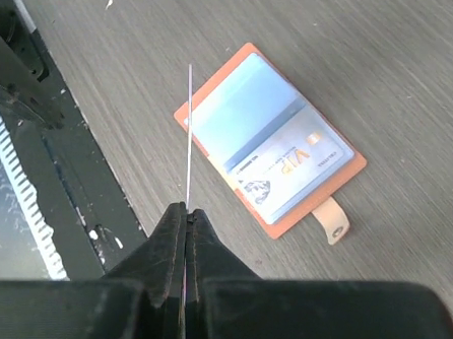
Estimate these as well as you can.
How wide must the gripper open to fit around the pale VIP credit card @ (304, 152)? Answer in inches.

2.4 inches.

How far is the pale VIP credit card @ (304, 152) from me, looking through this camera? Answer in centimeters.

34.6 centimeters.

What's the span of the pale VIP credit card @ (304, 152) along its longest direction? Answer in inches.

3.8 inches.

